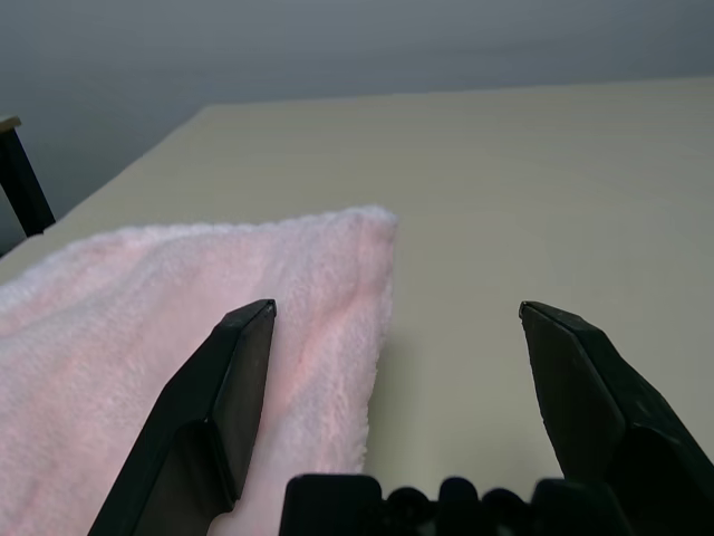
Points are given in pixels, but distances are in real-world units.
distance from the point at x=286, y=120 to the point at x=372, y=459?
Approx. 0.672 m
What is the Euclidean distance between the point at x=673, y=46 and the point at x=266, y=176?
Approx. 0.882 m
What distance is the point at x=372, y=459 from the camera at?
Approx. 0.192 m
Depth of the point at x=582, y=290 from the viewer?
Approx. 0.283 m
Let me know the depth of the point at x=242, y=154.
Approx. 0.594 m
Q: distance between the point at x=242, y=154 and the point at x=462, y=335?
Approx. 0.448 m
